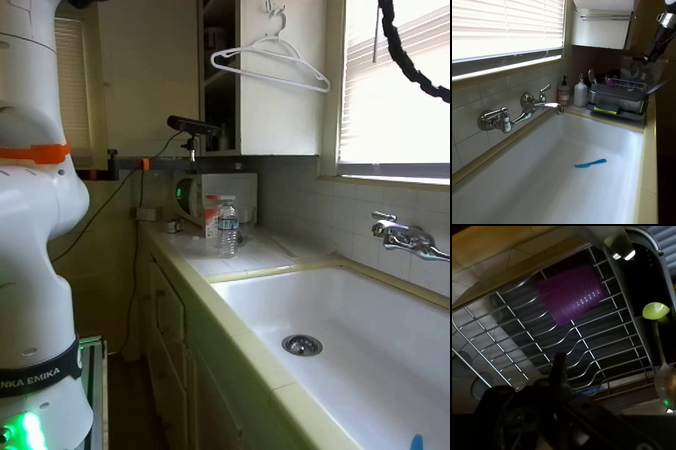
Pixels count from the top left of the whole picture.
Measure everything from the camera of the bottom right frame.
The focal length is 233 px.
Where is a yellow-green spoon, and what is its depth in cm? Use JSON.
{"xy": [655, 310], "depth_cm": 29.1}
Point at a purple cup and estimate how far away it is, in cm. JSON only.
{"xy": [573, 295], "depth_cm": 33.2}
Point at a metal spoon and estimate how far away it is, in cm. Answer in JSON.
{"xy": [670, 386], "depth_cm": 33.5}
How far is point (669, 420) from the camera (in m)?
0.092
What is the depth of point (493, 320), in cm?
46.6
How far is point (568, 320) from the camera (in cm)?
35.5
